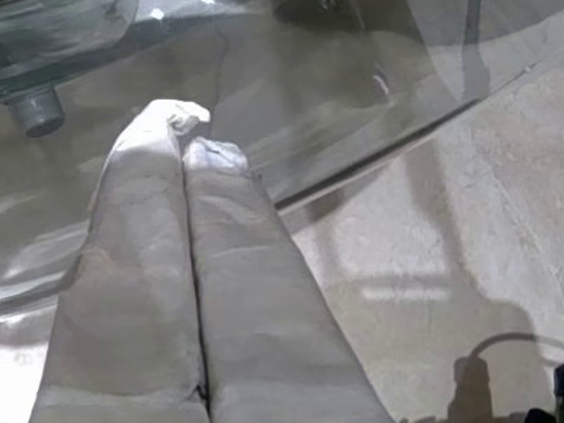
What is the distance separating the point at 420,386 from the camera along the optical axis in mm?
790

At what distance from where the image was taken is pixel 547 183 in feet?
2.754

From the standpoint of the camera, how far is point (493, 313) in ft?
2.659

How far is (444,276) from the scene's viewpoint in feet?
2.655

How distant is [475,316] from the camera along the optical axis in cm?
80.8

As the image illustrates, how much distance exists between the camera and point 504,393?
0.800 metres

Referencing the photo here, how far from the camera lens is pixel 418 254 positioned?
80.8cm

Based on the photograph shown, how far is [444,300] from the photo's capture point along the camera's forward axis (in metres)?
0.806

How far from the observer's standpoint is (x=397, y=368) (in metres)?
0.788
